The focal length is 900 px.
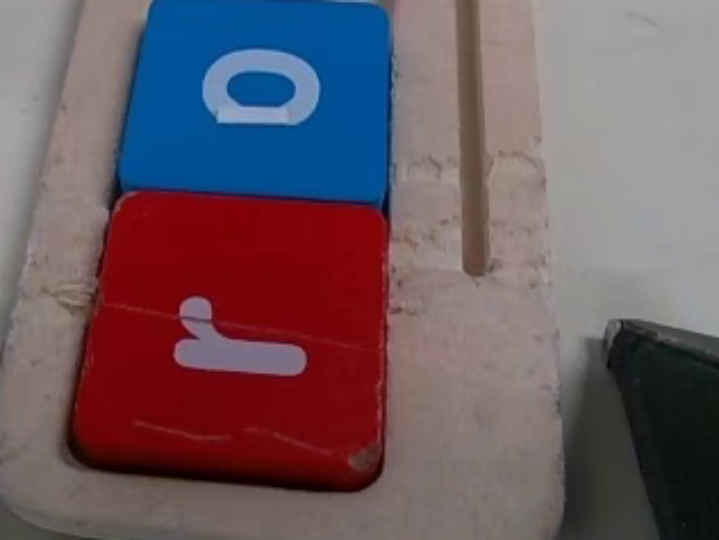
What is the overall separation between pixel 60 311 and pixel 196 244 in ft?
0.055

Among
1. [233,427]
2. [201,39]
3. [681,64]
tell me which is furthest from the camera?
[681,64]

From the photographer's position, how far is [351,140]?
0.347ft

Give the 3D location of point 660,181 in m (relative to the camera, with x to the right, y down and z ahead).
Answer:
(0.039, -0.012, 0.125)

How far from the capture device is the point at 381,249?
99mm

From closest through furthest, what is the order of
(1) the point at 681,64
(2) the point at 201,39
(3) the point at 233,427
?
(3) the point at 233,427 → (2) the point at 201,39 → (1) the point at 681,64

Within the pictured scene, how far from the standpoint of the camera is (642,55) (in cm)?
13.6

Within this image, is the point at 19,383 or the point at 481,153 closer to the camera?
the point at 19,383

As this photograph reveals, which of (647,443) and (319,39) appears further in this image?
(319,39)

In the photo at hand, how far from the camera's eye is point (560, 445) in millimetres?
95

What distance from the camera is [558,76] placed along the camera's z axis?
0.132 metres

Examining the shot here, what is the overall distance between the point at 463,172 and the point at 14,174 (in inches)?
2.28

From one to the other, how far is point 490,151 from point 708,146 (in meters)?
0.035

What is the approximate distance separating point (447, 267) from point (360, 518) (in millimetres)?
31

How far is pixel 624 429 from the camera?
10.6 centimetres

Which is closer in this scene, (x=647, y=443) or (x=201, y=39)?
(x=647, y=443)

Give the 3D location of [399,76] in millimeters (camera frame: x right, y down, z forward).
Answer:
(5, -25, 118)

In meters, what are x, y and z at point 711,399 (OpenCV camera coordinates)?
(0.031, 0.012, 0.086)

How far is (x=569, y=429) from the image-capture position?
0.346 feet

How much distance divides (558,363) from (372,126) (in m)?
0.034

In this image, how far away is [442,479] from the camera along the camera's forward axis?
0.091m

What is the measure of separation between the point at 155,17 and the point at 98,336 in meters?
0.046

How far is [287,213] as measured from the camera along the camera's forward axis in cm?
9.9
